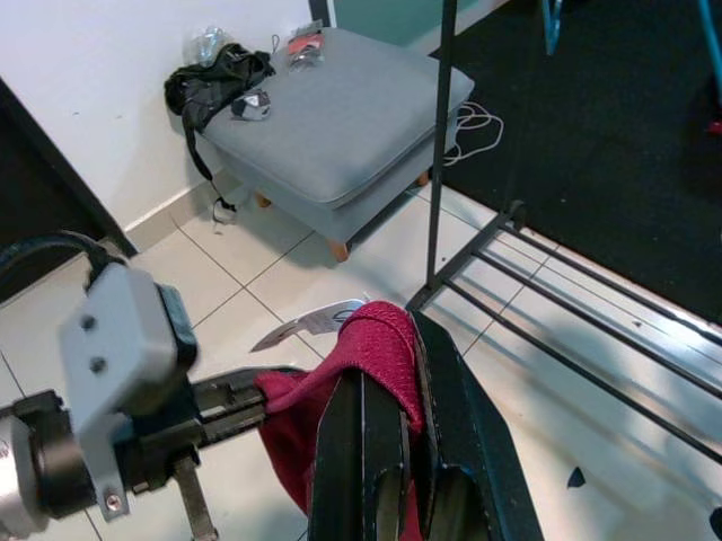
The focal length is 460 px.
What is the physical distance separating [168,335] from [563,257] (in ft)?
3.40

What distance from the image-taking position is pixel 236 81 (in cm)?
111.6

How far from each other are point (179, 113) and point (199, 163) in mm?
131

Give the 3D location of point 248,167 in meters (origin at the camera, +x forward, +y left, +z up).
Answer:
(1.149, 0.291, 0.246)

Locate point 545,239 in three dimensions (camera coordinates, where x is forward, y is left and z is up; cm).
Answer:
(123.5, -49.2, 6.8)

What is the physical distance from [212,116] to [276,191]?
0.24m

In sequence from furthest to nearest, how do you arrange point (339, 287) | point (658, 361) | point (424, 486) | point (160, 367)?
point (339, 287) > point (658, 361) > point (160, 367) > point (424, 486)

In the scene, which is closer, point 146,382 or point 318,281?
point 146,382

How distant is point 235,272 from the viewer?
1282 millimetres

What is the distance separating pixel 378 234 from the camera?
4.289 ft

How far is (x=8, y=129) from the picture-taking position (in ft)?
3.30

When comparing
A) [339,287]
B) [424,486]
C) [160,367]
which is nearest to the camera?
[424,486]

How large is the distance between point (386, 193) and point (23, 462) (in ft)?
3.27

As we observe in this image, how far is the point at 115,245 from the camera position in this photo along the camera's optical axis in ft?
4.39

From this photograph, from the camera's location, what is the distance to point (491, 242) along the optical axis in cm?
124.1

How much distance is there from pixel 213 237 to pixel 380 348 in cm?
137.2

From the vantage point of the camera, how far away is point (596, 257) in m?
1.18

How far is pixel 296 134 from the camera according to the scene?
3.371 feet

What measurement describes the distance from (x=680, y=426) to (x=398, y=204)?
0.87 m

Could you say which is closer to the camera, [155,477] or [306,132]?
[155,477]

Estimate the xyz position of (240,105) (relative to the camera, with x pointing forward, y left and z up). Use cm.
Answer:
(109.2, 29.6, 38.3)

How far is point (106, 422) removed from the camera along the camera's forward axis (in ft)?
0.54

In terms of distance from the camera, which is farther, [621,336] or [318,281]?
[318,281]
